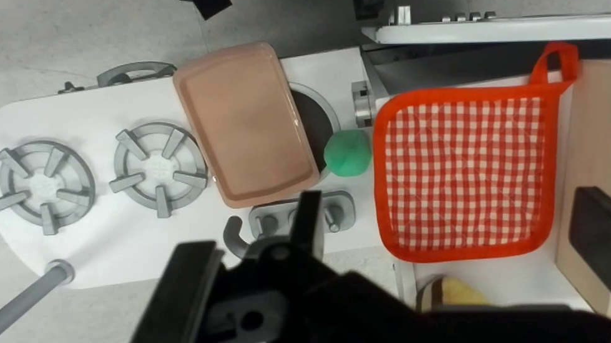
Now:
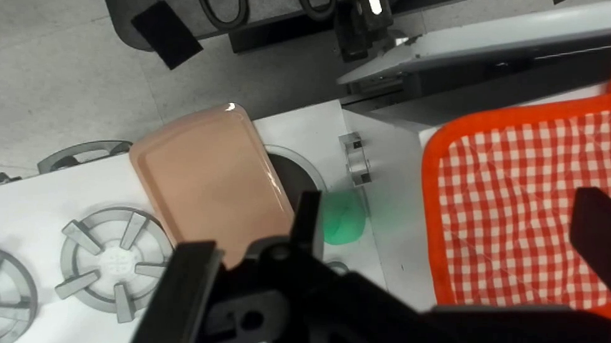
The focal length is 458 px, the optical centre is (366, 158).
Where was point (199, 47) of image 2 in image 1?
[229, 2]
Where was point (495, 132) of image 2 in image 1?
[434, 105]
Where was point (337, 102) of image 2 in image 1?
[357, 49]
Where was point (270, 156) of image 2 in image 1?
[293, 92]
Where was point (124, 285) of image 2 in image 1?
[164, 188]
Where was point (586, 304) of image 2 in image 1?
[491, 241]
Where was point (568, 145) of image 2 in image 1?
[491, 121]
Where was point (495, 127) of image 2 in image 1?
[435, 101]
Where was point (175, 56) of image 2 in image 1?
[209, 8]
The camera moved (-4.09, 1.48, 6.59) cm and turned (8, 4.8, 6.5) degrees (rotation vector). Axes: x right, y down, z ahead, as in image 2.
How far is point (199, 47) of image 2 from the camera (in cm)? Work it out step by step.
Match in image 1: (229, 2)
Lens distortion: small
Corrected for the turn = (229, 2) rotated by (-8, -4.8, -6.5) degrees = (178, 85)
Shift in y = 85 − 47 = 38 px
Pixels from centre = 85 − 158 = -73 px
Depth = (focal length × move down − pixels from centre × move ahead) / shift = (458 × 1.48 − (-73) × 6.59) / 38 = (677.84 − (-481.07)) / 38 = 1158.91 / 38 = 30.5 cm
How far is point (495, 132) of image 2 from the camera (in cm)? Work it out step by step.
Match in image 1: (434, 105)
Lens distortion: small
Corrected for the turn = (434, 105) rotated by (-8, -4.8, -6.5) degrees = (392, 164)
Shift in x = 392 − 495 = -103 px
Pixels from centre = 392 − 366 = 26 px
Depth = (focal length × move right − pixels from centre × move ahead) / shift = (458 × (-4.09) − 26 × 6.59) / (-103) = (-1873.22 − 171.34) / (-103) = -2044.56 / (-103) = 19.9 cm
